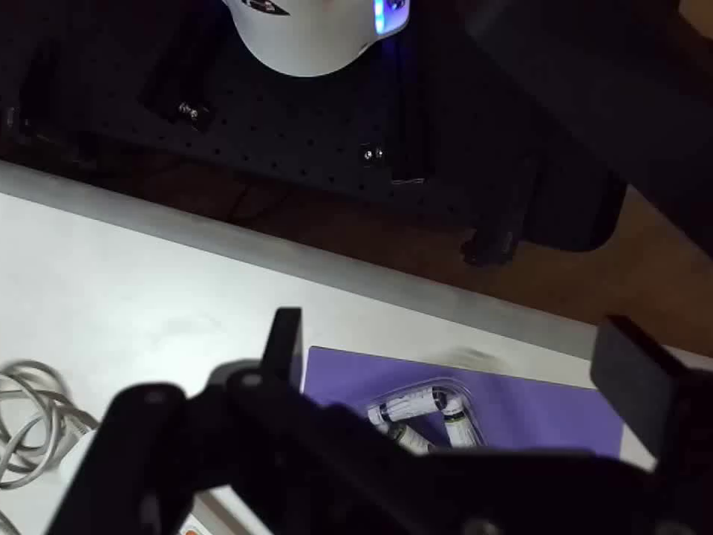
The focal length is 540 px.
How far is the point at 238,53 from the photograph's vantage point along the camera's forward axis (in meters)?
0.54

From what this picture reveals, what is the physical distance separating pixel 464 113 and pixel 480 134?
0.03 metres

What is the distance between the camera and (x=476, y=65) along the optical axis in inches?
20.12

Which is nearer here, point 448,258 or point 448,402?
point 448,402

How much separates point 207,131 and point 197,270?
0.488 feet

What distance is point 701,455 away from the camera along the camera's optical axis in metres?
0.09

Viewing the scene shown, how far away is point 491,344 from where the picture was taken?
56.3 cm

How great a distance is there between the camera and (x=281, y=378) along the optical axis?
118 millimetres

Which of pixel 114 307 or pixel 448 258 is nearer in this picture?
pixel 114 307

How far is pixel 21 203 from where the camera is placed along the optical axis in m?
0.61

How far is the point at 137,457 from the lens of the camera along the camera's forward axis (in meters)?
0.09

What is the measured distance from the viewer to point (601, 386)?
0.517ft

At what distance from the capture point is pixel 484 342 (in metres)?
0.56

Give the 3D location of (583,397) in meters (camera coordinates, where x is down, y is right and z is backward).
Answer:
(0.132, 0.230, -0.556)

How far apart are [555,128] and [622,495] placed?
472 millimetres

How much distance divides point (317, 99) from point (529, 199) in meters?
0.22

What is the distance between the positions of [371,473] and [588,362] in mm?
530

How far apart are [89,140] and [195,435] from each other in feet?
1.96

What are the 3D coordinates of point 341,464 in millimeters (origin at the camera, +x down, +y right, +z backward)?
(30, -2, -84)

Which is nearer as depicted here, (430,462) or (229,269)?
(430,462)

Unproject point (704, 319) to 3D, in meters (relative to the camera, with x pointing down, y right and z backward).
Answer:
(0.106, 0.714, -1.130)

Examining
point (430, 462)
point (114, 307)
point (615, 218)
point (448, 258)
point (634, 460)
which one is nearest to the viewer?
point (430, 462)

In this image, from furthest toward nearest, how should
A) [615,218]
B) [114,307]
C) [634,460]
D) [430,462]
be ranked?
[114,307] > [634,460] > [615,218] > [430,462]
